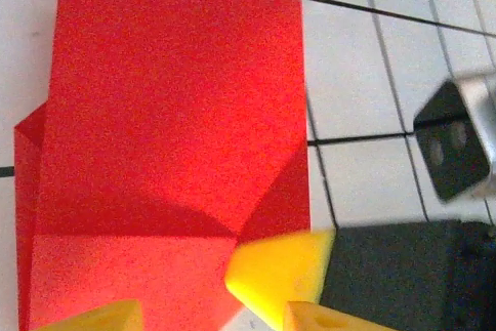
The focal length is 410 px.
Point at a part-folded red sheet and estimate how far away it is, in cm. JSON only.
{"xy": [161, 157], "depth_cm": 13.9}
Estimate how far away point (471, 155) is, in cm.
14.3
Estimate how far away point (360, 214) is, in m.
0.258
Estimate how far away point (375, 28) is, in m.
0.312
